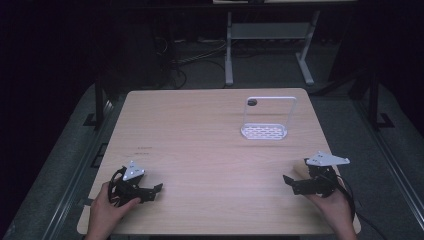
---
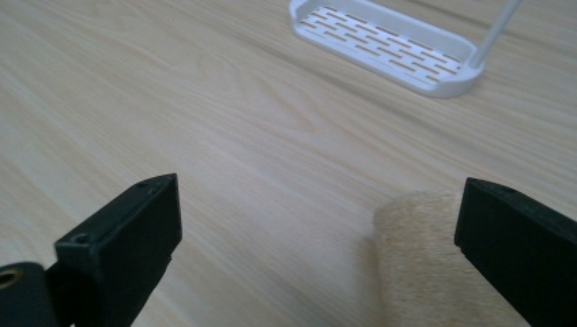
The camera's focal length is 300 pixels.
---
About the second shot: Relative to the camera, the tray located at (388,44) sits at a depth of 0.25 m.
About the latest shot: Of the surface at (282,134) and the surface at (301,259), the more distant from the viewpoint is the surface at (282,134).
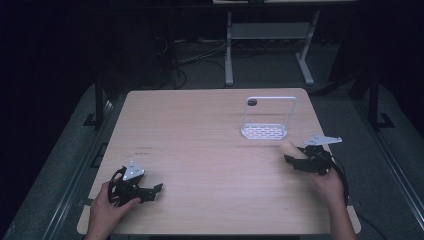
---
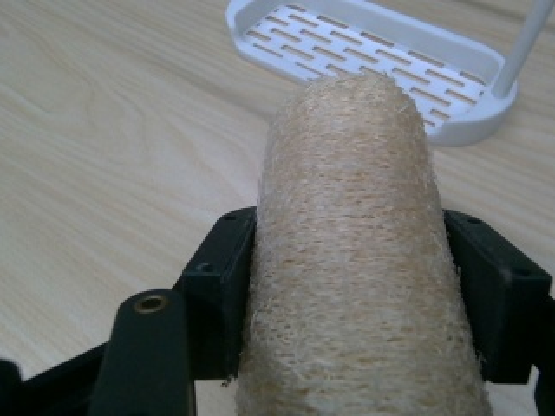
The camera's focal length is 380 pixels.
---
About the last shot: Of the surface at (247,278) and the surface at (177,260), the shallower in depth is the surface at (247,278).
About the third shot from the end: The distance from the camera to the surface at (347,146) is 0.19 m.
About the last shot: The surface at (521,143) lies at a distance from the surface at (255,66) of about 0.15 m.
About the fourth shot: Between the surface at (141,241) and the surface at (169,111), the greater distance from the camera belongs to the surface at (169,111).
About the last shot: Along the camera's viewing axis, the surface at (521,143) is 0.17 m out.
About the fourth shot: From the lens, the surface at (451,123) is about 0.16 m away.
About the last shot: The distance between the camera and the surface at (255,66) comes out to 0.22 m.
